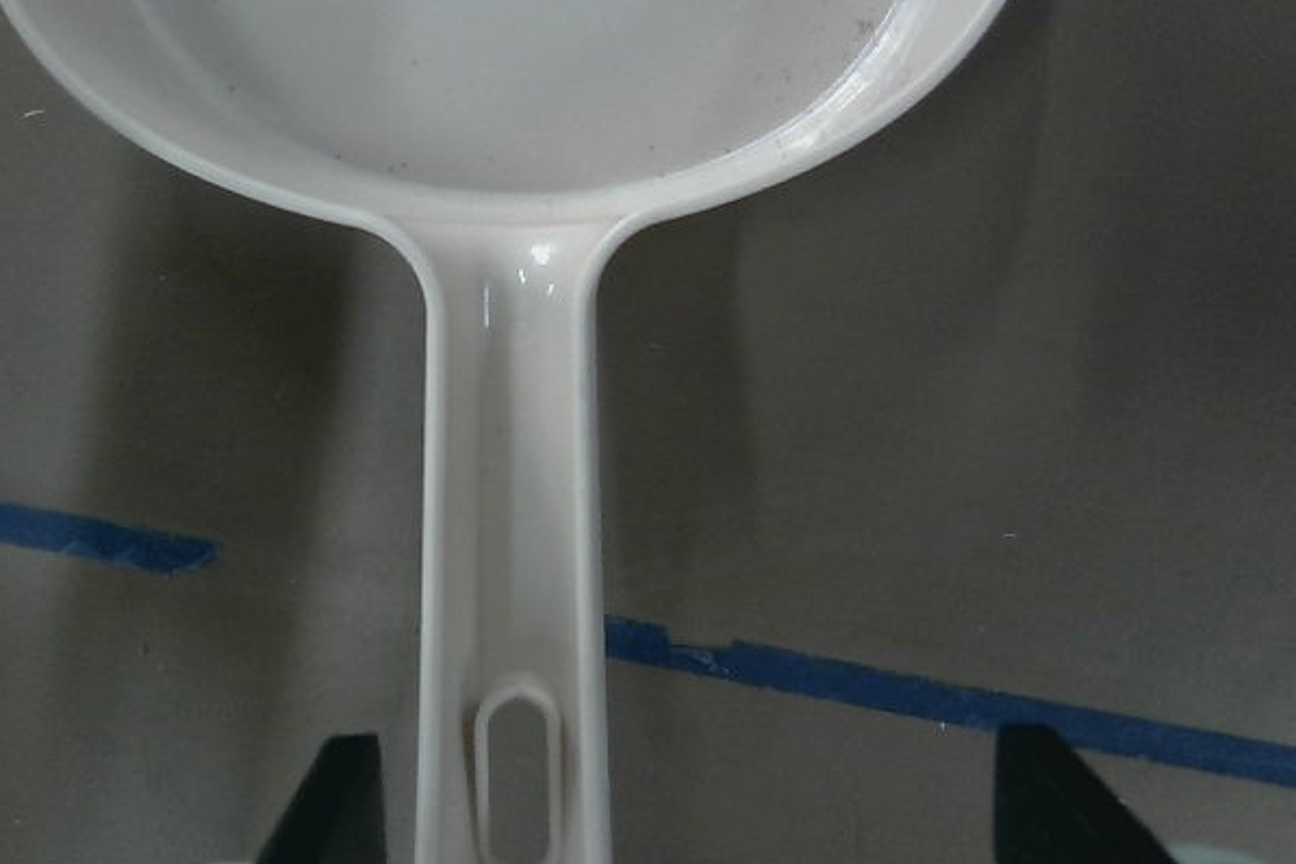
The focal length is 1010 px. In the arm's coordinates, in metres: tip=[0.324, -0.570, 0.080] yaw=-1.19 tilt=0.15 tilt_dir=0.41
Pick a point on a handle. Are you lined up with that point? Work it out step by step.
Handle: pixel (511, 682)
Where the gripper would land: (657, 639)
Gap right in the picture ≈ -0.028 m
Gap up in the picture ≈ 0.009 m, after correcting for the viewing angle (in raw pixels, the point is below the landing spot)
Picture right, in the arm's axes = (cos(yaw), sin(yaw)) = (cos(-1.19), sin(-1.19)) = (0.372, -0.928)
Picture up, in the arm's axes = (-sin(yaw), cos(yaw)) = (0.928, 0.372)
Move = gap right × picture right + gap up × picture up = -0.028 × (0.372, -0.928) + 0.009 × (0.928, 0.372) = (-0.002, 0.029) m
Target = tip + move = (0.324, -0.570) + (-0.002, 0.029) = (0.322, -0.541) m
Distance to move = √((-0.002)² + 0.029²) = 0.029 m
Lined up (within 0.02 m)? 0.029 ≥ 0.02, so no
